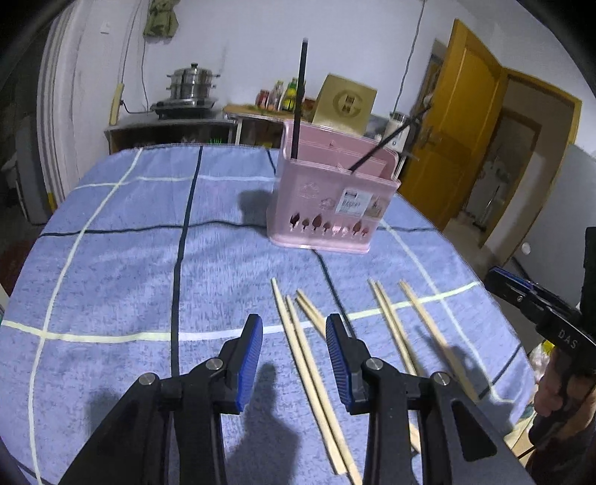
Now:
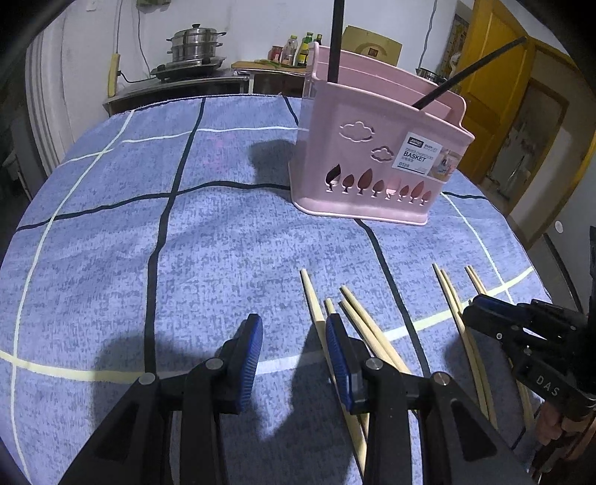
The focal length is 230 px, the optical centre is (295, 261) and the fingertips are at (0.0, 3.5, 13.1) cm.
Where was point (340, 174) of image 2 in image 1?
[299, 218]
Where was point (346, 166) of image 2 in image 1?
[303, 213]
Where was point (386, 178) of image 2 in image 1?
[332, 220]
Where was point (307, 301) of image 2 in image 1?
[274, 297]
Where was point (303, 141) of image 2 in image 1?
[276, 193]
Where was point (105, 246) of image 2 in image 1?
[137, 257]
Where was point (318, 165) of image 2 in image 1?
[284, 212]
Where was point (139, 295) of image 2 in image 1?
[168, 287]
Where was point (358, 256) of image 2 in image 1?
[310, 272]
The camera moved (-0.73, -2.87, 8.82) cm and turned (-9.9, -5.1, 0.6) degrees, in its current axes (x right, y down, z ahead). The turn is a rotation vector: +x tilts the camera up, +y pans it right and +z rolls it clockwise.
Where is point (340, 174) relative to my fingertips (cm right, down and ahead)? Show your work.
In image 1: (299, 218)
Lens distortion: too large to triangulate
Depth ≈ 16.7 cm
Right of the camera ≈ 3.5 cm
Down from the camera ≈ -6.7 cm
From the fingertips = (right, down, depth) − fingertips = (3.5, -6.7, 16.7) − (0.0, 3.5, 13.1) = (3.5, -10.2, 3.6) cm
Is that point where the fingertips would close? no
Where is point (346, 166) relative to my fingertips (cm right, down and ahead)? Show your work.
In image 1: (303, 213)
Lens distortion: too large to triangulate
Depth ≈ 16.1 cm
Right of the camera ≈ 3.9 cm
Down from the camera ≈ -7.2 cm
From the fingertips = (right, down, depth) − fingertips = (3.9, -7.2, 16.1) − (0.0, 3.5, 13.1) = (3.9, -10.7, 3.0) cm
Is that point where the fingertips would close? no
